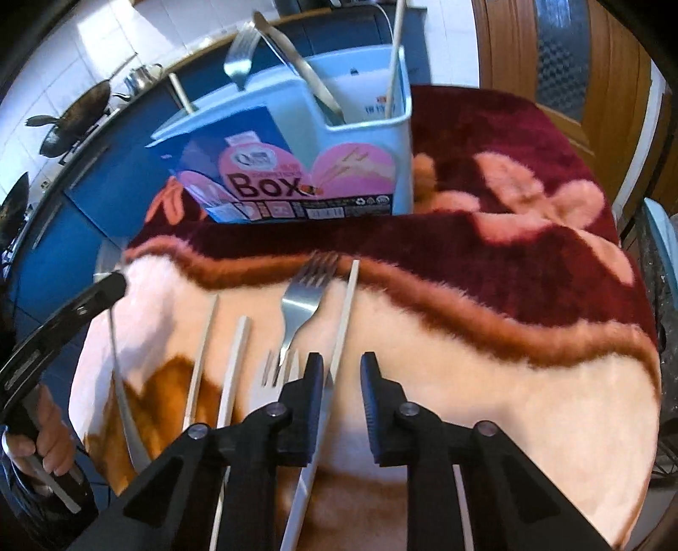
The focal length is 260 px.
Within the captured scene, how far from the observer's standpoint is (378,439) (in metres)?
0.070

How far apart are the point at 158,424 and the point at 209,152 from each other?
19.0 centimetres

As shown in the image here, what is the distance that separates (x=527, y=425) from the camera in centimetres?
9.0

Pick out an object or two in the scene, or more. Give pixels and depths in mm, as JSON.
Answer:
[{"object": "fork", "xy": [303, 310], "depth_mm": 149}, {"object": "white chopstick", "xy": [339, 339], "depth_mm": 137}]

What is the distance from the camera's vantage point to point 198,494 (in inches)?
1.78

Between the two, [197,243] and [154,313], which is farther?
[197,243]

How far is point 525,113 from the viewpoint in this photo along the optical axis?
21.5 centimetres

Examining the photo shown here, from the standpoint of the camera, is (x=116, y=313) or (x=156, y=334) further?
(x=116, y=313)

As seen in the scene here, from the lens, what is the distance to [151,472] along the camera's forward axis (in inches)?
1.77

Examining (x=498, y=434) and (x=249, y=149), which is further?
(x=249, y=149)

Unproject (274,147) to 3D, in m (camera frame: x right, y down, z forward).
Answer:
(-0.036, -0.081, 0.124)

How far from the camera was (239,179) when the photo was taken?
0.153 m

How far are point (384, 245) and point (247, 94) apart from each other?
0.401ft

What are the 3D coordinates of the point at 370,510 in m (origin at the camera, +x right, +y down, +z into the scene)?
(0.015, 0.102, 0.091)

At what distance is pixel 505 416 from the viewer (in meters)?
0.096

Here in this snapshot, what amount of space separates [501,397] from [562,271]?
91 millimetres

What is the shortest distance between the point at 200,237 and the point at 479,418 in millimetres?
260

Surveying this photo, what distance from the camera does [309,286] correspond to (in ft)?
0.512
